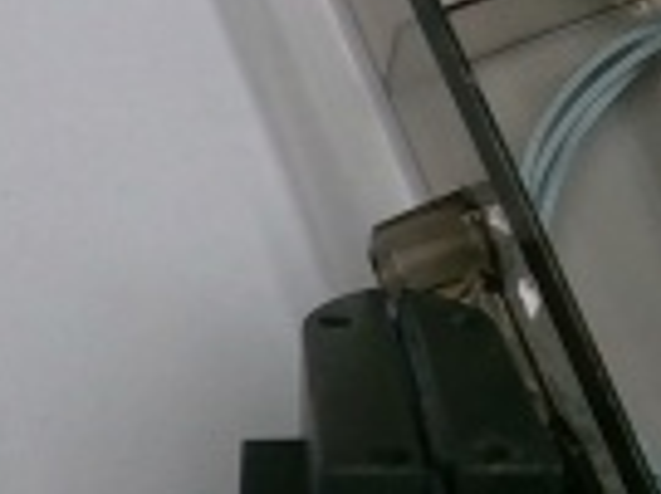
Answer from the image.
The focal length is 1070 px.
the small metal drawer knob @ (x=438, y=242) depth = 104mm.
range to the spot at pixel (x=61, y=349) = 120mm.
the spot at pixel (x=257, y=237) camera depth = 125mm.
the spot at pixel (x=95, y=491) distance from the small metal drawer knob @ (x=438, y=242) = 48mm.
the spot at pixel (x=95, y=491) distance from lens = 117mm.
